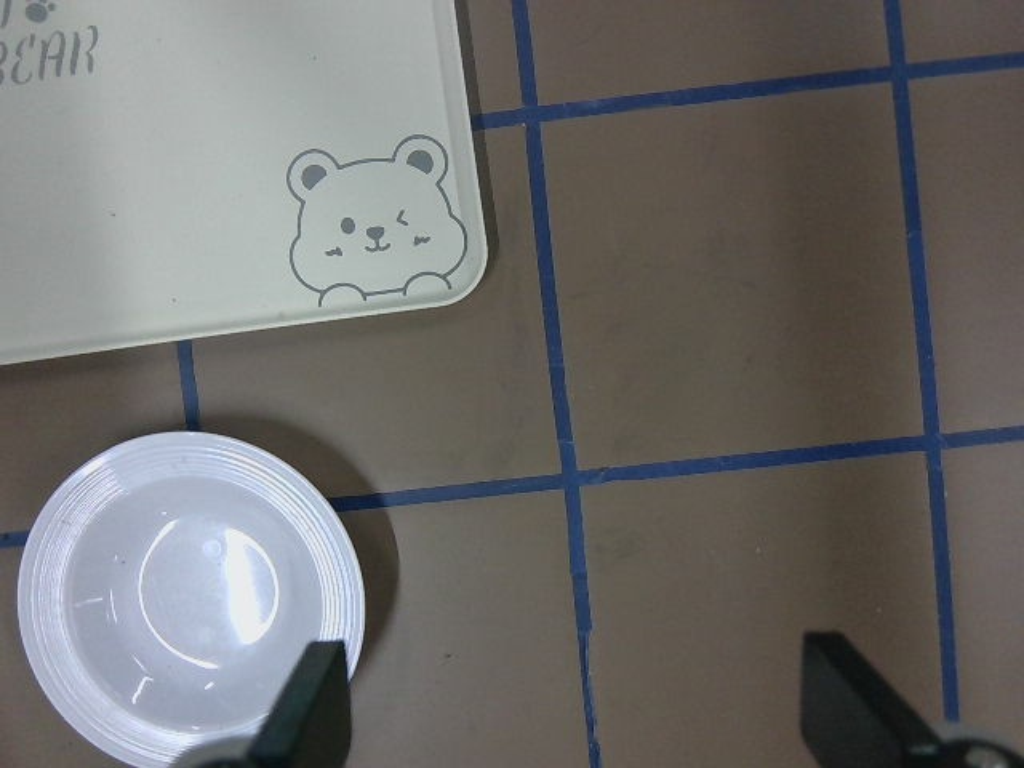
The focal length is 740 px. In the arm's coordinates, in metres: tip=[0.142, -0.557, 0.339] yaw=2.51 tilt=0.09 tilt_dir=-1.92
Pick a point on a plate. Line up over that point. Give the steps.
Plate: pixel (183, 600)
Spot straight below the gripper: (548, 458)
Error right in the picture ≈ -0.247 m
Error up in the picture ≈ -0.089 m
Picture right, in the arm's axes = (cos(yaw), sin(yaw)) = (cos(2.51), sin(2.51)) = (-0.807, 0.590)
Picture up, in the arm's axes = (-sin(yaw), cos(yaw)) = (-0.590, -0.807)
Move = error right × picture right + error up × picture up = -0.247 × (-0.807, 0.590) + (-0.089) × (-0.590, -0.807) = (0.252, -0.074) m
New position = tip + move = (0.142, -0.557) + (0.252, -0.074) = (0.394, -0.631) m
Length of the move = √(0.252² + (-0.074)²) = 0.263 m
Lined up before the move (within 0.02 m)? 0.263 ≥ 0.02, so no
